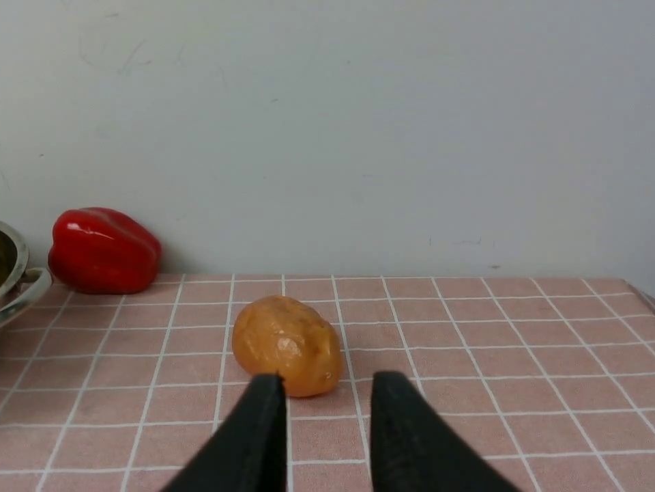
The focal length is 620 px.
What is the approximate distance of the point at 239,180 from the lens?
57.8 cm

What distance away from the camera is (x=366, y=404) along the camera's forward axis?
1.415 ft

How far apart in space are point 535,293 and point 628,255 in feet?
0.377

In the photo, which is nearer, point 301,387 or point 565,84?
point 301,387

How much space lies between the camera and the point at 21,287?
1.444ft

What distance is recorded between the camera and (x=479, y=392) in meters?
0.448

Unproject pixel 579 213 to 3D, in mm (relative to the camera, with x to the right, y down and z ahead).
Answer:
(242, -31, 606)

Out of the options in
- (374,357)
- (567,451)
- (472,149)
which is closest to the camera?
(567,451)

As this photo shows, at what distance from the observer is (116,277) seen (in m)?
0.551

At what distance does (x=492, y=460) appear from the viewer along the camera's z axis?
387 millimetres

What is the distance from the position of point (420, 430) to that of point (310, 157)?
49.3 cm

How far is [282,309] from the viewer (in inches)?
17.16

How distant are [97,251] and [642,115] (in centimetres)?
49.7

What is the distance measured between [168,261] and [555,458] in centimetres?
39.2

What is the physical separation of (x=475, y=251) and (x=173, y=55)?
0.337 metres

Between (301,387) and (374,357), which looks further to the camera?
(374,357)

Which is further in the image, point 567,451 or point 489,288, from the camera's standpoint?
point 489,288

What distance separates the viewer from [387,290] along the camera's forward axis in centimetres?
58.9

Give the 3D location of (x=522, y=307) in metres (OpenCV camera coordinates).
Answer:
(0.176, 0.055, 0.564)

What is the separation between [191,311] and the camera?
21.34 inches

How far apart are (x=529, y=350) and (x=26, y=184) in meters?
0.468

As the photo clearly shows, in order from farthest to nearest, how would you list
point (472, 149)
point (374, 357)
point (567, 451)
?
point (472, 149)
point (374, 357)
point (567, 451)

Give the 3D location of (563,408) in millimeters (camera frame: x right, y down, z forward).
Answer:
(163, 113, 435)
